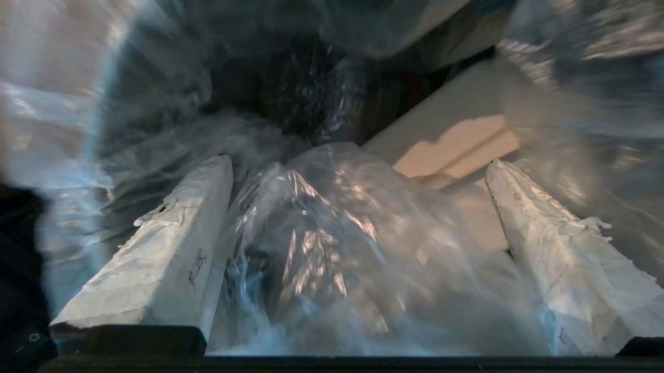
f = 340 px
[request] What is the depth value of point 40,352 (cm)? Digits only.
[reply] 26
[request] How far apart are point 15,211 and point 40,352 in real space, point to point (cm)? Digits only.
[reply] 14
[request] I need to know: is point 40,332 over 20 cm from the camera?
[reply] Yes.
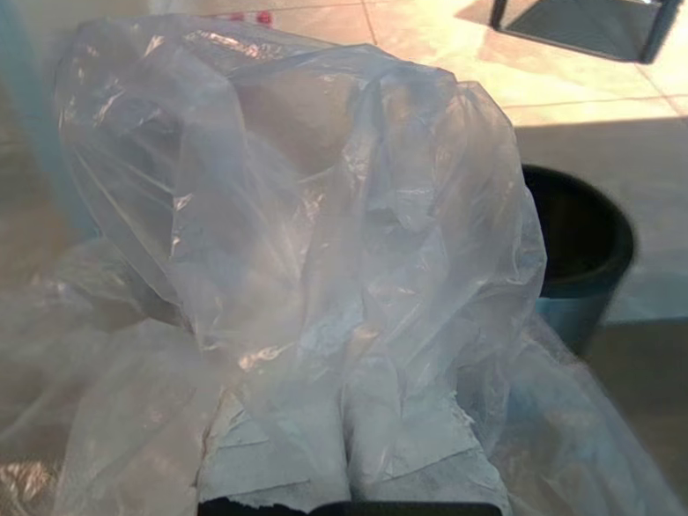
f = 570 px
[request] What is the depth value of the steel bin near 580,255 (cm)? Digits only.
[reply] 70
[request] How far apart are point 611,387 and the steel bin near 580,255 in real space, point to point (cm)? Digits only.
[reply] 28
[request] I need to know: is point 643,425 over 100 cm from the camera?
[reply] No.
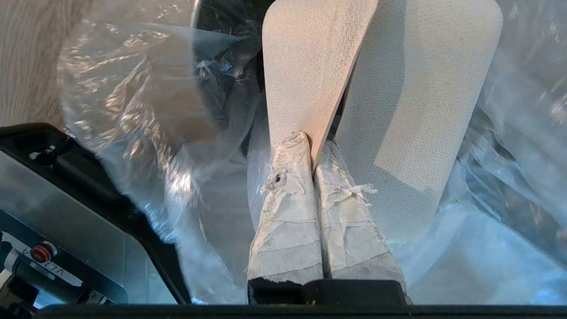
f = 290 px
[request] What is the depth value of point 127,211 (cm)? Digits only.
[reply] 39
[request] How far apart are point 127,211 and point 26,45 in real space, point to point (cm)? Digits only.
[reply] 43
[request] I need to know: is point 26,45 over 100 cm from the camera?
[reply] No.
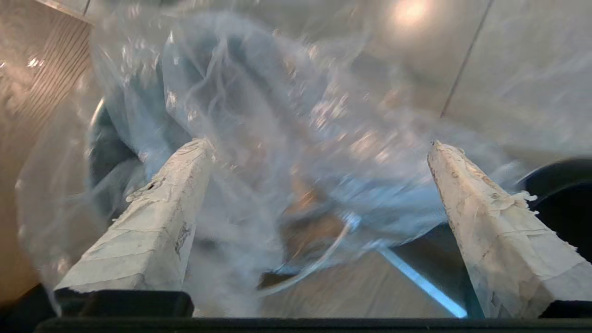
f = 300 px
[request] What is the depth value of point 540,68 (cm)? Digits only.
[reply] 55
[request] How far apart are point 540,68 and point 489,22 in real space, point to point (cm)? Digits only.
[reply] 13
[request] I need to know: is point 556,125 over 30 cm from the camera?
[reply] Yes.
